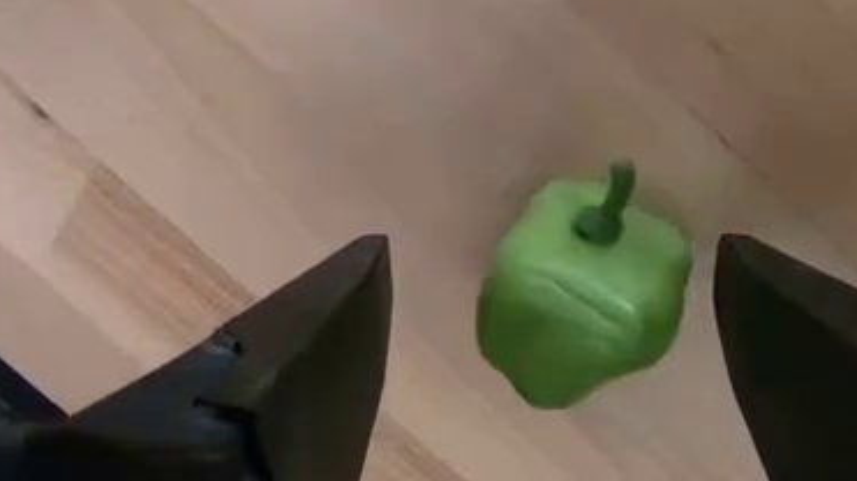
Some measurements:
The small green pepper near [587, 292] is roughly 34 mm across.
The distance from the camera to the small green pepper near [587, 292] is 100 mm.
